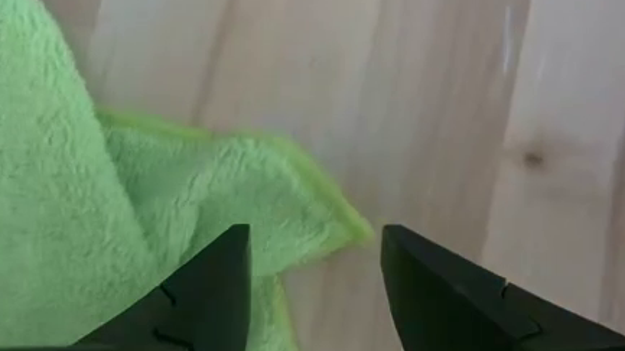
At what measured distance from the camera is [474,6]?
0.475 ft

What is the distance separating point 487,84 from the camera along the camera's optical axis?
0.470 ft

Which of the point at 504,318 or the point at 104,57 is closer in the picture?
the point at 504,318

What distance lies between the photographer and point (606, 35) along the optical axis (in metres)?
0.143

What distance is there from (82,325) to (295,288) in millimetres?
62

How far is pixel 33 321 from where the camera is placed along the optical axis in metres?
0.133

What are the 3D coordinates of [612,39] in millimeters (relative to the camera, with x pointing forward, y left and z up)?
(143, -88, 40)

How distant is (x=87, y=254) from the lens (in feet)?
0.431

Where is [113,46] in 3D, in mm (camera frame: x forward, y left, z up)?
(149, 65, 42)

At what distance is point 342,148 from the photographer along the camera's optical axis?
14.4 cm

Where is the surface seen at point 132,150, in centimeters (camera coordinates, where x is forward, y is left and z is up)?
(14.3, 5.6, 0.8)

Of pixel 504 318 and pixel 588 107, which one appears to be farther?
pixel 588 107

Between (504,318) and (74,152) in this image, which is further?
(74,152)

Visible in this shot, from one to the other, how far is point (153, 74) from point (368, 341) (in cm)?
10.6

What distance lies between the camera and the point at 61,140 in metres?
0.134

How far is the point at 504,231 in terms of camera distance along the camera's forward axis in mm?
141

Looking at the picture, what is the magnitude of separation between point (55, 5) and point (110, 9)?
0.064ft

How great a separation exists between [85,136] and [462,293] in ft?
0.370

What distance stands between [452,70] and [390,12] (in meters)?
0.026

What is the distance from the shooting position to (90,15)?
0.150 meters
